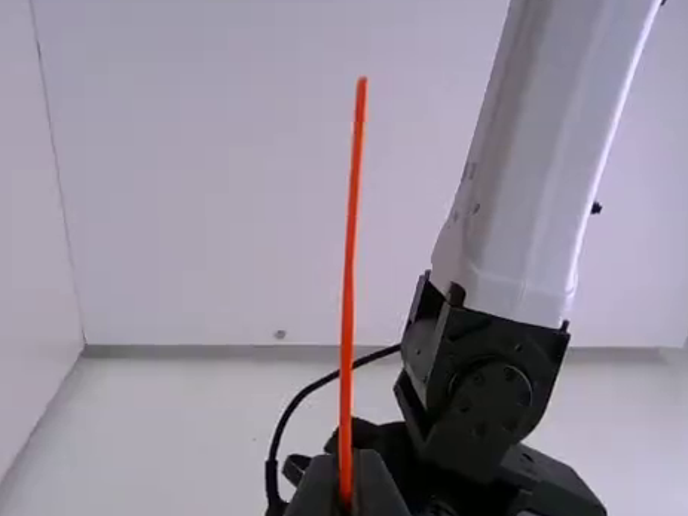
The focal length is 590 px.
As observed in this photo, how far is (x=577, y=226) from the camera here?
0.249 meters

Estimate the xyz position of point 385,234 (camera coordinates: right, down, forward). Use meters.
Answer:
(0.062, -0.035, 0.869)

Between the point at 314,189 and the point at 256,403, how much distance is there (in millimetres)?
319

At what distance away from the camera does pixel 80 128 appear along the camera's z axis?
768mm

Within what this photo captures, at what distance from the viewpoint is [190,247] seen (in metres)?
0.853

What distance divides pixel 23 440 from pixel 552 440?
26.75 inches

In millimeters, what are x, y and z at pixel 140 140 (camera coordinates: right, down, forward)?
(-272, -157, 781)

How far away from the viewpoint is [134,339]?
909 mm

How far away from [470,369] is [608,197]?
71.7 cm

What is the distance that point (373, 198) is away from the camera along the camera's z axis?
2.767 feet

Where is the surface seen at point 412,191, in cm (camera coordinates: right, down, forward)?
(9.9, -9.6, 84.3)

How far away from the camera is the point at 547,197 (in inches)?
9.69

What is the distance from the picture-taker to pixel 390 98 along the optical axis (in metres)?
0.786

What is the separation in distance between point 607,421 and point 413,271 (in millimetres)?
354

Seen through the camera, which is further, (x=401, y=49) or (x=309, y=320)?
(x=309, y=320)

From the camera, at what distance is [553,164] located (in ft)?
0.800

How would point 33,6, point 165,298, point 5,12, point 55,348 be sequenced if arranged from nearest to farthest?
point 5,12
point 33,6
point 55,348
point 165,298

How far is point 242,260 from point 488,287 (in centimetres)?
65.2

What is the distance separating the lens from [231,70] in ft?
2.479

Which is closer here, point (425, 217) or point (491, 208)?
point (491, 208)

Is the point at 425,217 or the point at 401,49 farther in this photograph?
the point at 425,217

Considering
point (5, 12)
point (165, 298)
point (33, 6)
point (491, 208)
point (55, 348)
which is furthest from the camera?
point (165, 298)

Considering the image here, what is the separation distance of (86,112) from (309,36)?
0.305 m
